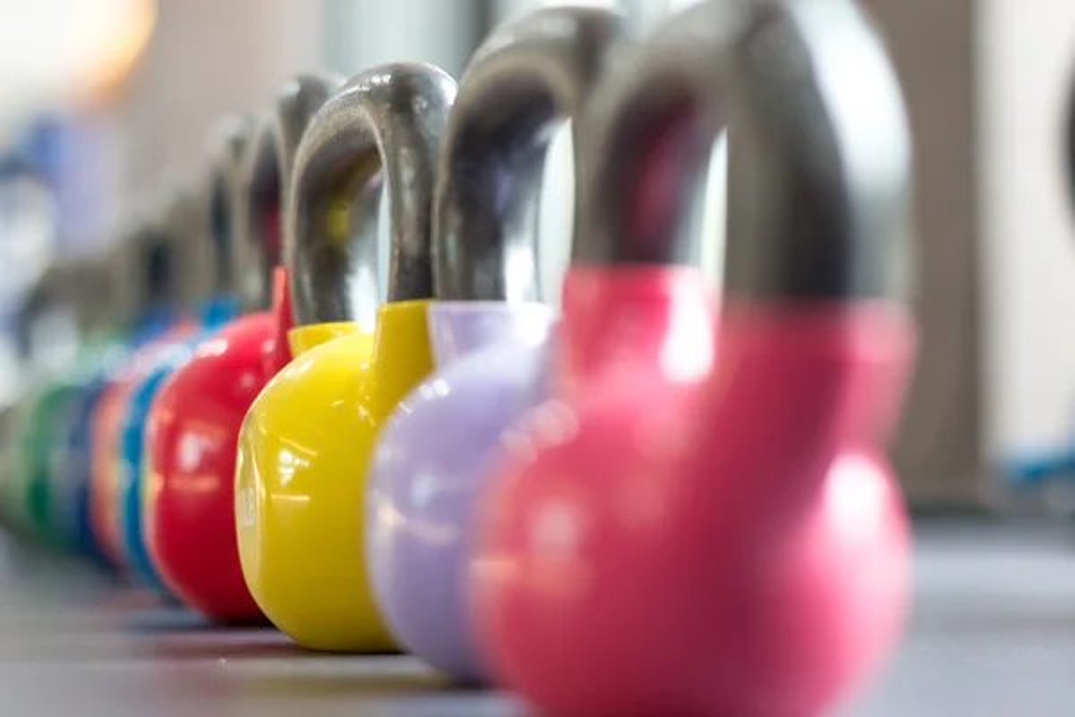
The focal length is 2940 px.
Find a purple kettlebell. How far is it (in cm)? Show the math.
Pixel: (479, 325)
Opposite edges: (409, 647), (549, 8)
Size in pixels = sqrt((549 - 409)^2 + (647 - 8)^2) = 654 px
Actual size ≈ 24.1 cm
Distance from the camera = focal length * actual size / size in pixels = 2940 * 24.1 / 654 = 108.3 cm
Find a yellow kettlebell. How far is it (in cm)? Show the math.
Pixel: (343, 354)
Opposite edges: (294, 639), (396, 63)
Size in pixels = sqrt((396 - 294)^2 + (639 - 63)^2) = 585 px
Actual size ≈ 23.9 cm
Distance from the camera = focal length * actual size / size in pixels = 2940 * 23.9 / 585 = 120.1 cm
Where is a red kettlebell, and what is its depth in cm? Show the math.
Pixel: (224, 388)
Opposite edges: (181, 597), (294, 81)
Size in pixels = sqrt((294 - 181)^2 + (597 - 81)^2) = 528 px
Actual size ≈ 24.5 cm
Distance from the camera = focal length * actual size / size in pixels = 2940 * 24.5 / 528 = 136.4 cm
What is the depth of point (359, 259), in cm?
131.5
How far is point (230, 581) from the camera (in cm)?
136.1
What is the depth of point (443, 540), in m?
1.063
